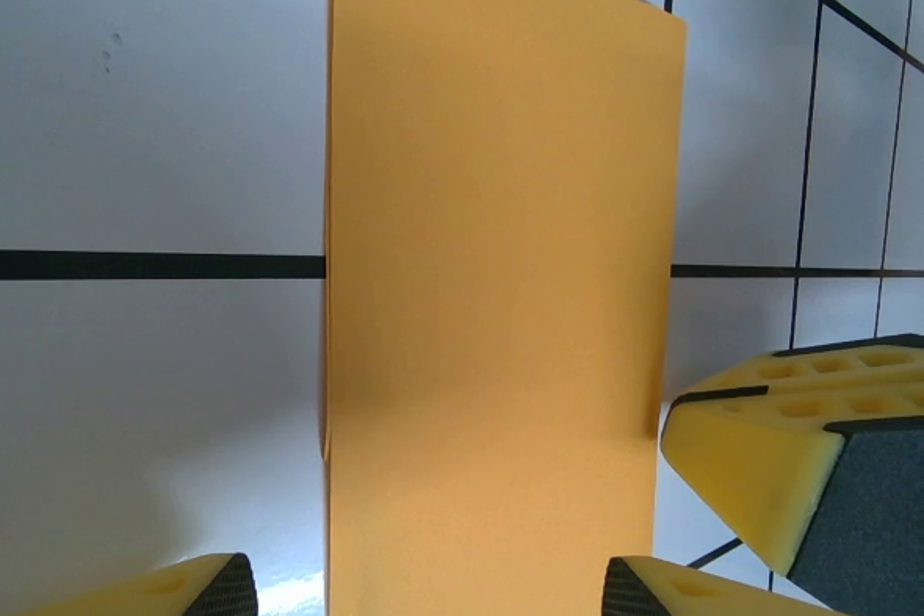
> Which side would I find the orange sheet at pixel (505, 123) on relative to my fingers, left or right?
right
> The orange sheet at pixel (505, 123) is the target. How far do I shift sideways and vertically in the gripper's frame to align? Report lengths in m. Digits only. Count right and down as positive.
[0.017, -0.058]
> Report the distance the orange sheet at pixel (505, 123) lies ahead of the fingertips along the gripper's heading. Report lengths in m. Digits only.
0.075
